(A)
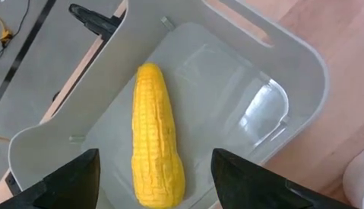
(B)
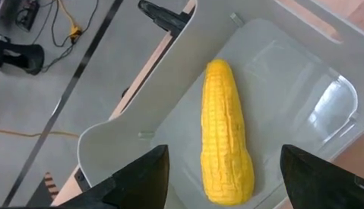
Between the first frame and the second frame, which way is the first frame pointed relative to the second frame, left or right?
right
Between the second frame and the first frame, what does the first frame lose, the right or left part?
left
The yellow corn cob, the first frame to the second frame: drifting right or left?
right
